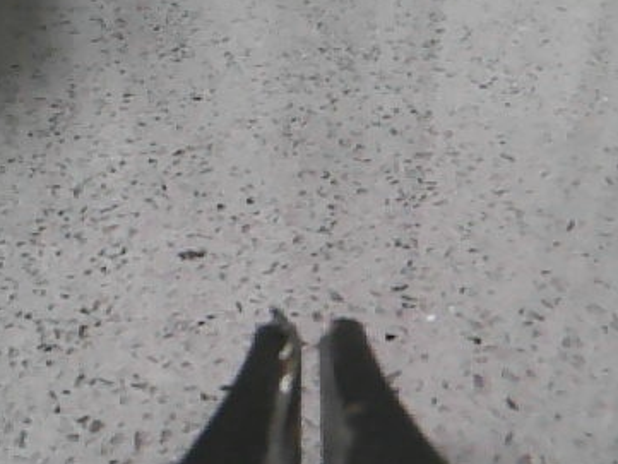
<question>From where this photo was taken, how far away is the surface at 83,310?
1: 47.9 cm
2: 29.2 cm
3: 17.8 cm
4: 10.9 cm</question>
<answer>3</answer>
<question>Estimate the camera's range to the surface at 451,458.
1: 15.4 cm
2: 31.9 cm</question>
<answer>1</answer>
<question>which one is more distant the surface at 617,420 or the surface at 570,110
1: the surface at 617,420
2: the surface at 570,110</question>
<answer>2</answer>
<question>Of the surface at 180,408 and the surface at 389,110, is the latter farther from the camera?
1: No
2: Yes</question>
<answer>2</answer>
<question>How far back from the lens is the surface at 591,327?
1: 17.6 cm
2: 36.2 cm
3: 8.6 cm
4: 74.2 cm</question>
<answer>1</answer>
